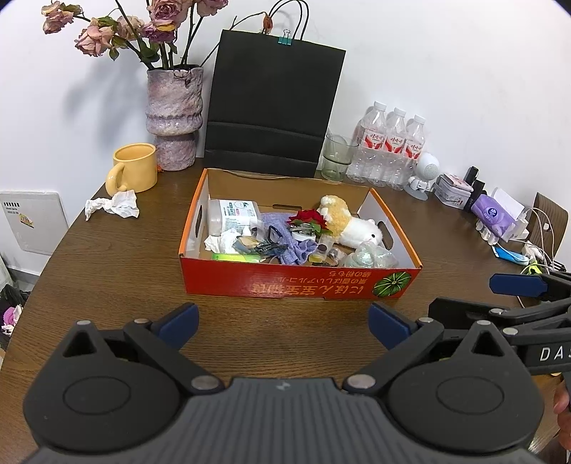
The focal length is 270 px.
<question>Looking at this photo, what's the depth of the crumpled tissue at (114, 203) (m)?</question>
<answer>About 0.427 metres.</answer>
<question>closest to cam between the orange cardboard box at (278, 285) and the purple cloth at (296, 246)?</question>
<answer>The closer one is the orange cardboard box.</answer>
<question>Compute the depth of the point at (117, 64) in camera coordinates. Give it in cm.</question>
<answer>That's 47.2 centimetres.</answer>
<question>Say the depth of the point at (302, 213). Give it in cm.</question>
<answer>Estimated at 42.0 centimetres.</answer>
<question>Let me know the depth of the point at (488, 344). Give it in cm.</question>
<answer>It's 6.9 centimetres away.</answer>
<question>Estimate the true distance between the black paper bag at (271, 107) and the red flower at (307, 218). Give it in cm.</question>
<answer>26.1 centimetres or so.</answer>
